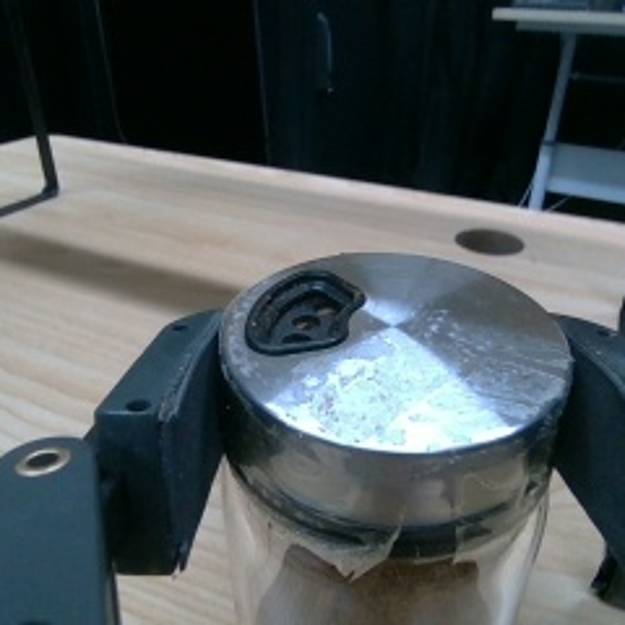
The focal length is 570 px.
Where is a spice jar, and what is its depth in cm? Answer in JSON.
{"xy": [350, 514], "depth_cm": 7.1}
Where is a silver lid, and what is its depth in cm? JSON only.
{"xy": [334, 428], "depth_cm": 6.9}
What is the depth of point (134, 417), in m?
0.066
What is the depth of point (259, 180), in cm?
52.4
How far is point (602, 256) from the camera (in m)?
0.391
